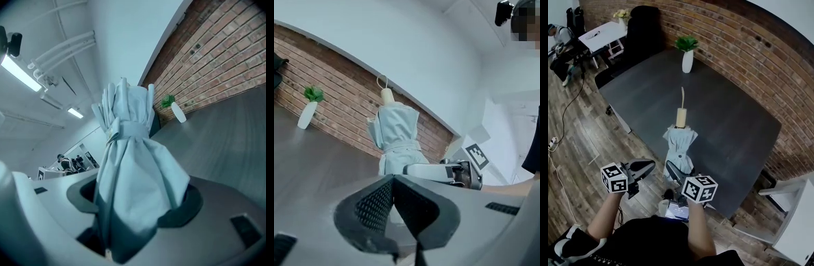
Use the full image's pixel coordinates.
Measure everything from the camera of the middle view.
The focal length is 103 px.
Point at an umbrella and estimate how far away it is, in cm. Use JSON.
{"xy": [396, 131], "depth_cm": 18.2}
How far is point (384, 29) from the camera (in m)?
0.821
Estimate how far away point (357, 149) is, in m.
0.891
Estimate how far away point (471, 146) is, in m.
0.182
